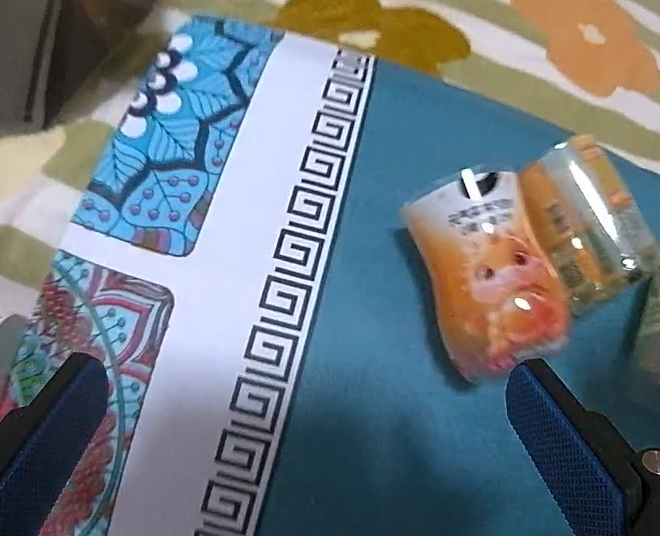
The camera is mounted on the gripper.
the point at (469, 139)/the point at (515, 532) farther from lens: point at (469, 139)
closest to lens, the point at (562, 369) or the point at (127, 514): point at (127, 514)
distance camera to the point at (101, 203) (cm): 21.6
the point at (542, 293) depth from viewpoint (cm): 17.6
